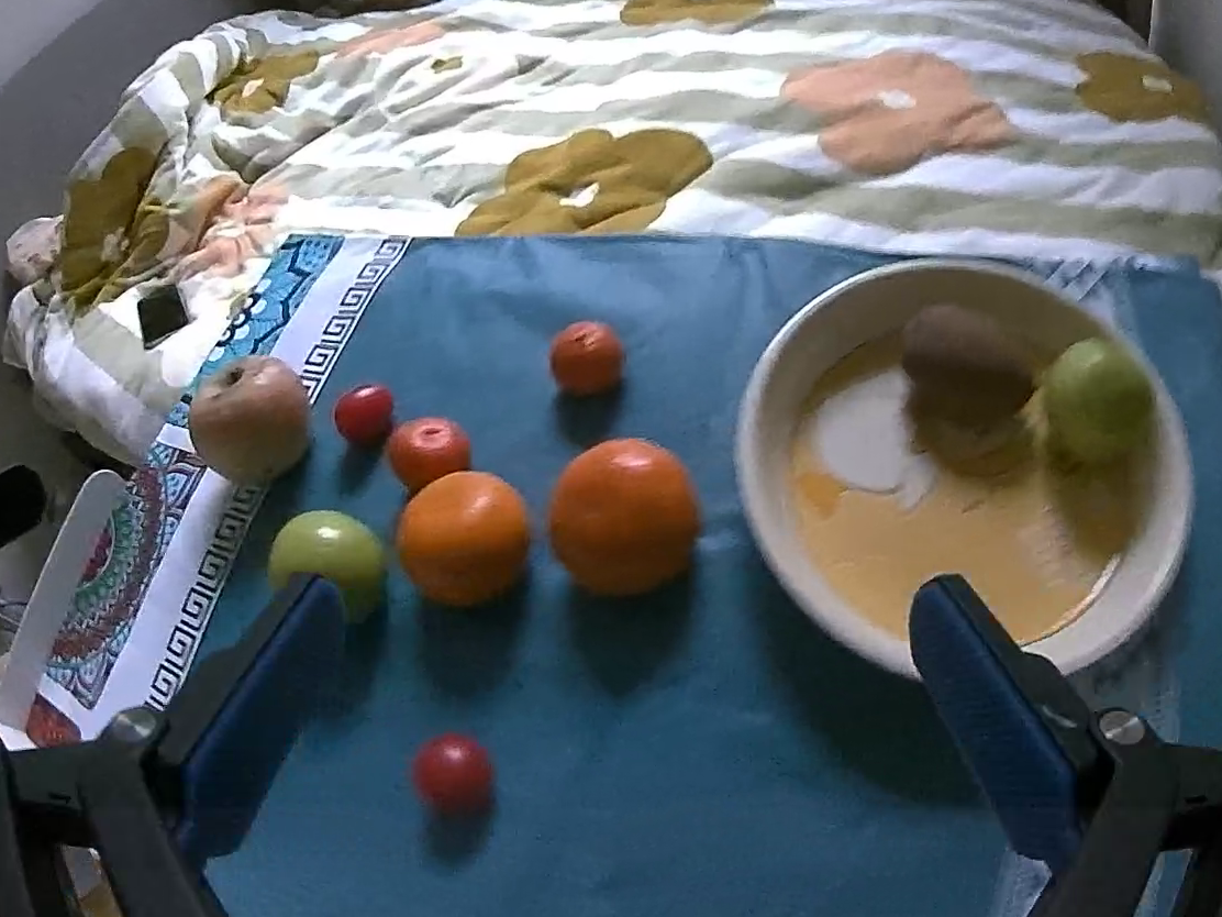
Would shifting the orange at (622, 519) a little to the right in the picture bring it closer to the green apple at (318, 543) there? no
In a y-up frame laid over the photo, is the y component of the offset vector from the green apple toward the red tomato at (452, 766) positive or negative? negative
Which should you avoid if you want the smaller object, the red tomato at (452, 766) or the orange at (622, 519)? the orange
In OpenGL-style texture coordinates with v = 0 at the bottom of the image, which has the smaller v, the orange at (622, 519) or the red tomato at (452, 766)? the red tomato
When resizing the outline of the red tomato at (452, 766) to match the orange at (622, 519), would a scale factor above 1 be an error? no
